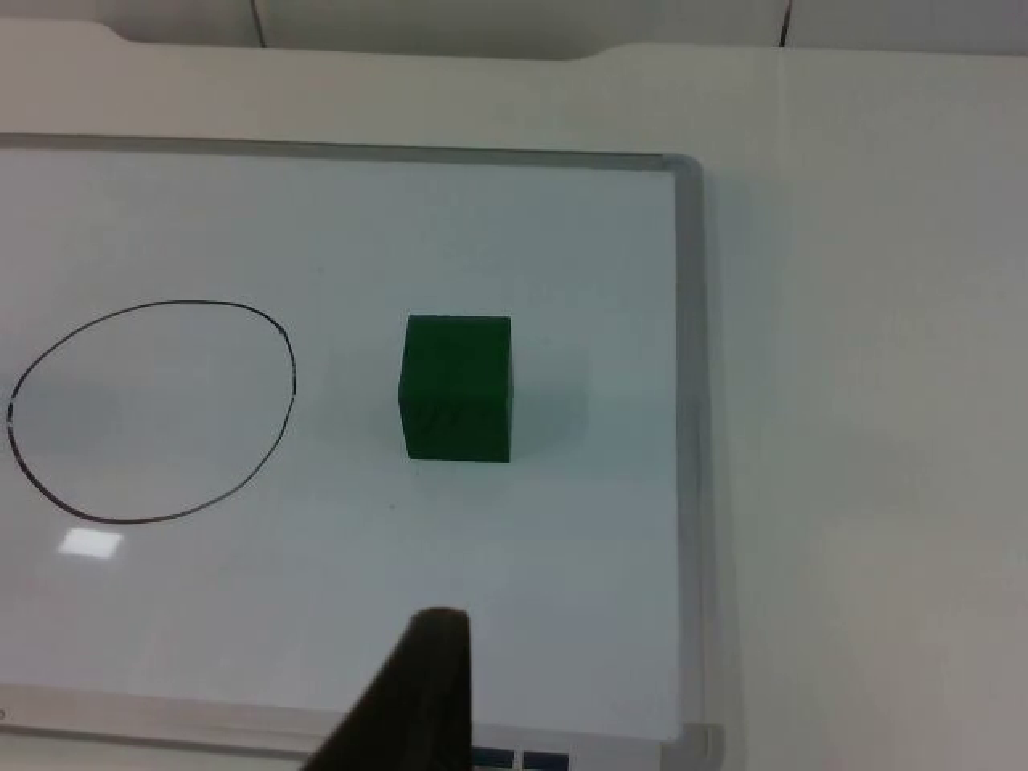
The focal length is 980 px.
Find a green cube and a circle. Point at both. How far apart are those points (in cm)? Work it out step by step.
Green cube: pixel (458, 387), depth: about 43.0 cm
Circle: pixel (155, 410), depth: about 49.7 cm
Difference in the image plane: about 15.7 cm
Depth difference = 49.7 - 43.0 = 6.7 cm
Total distance = sqrt(difference in the image plane^2 + depth difference^2) = sqrt(15.7^2 + 6.7^2) = 17.1 cm
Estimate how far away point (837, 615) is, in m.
0.414
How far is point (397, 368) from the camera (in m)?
0.509
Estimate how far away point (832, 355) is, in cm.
50.7
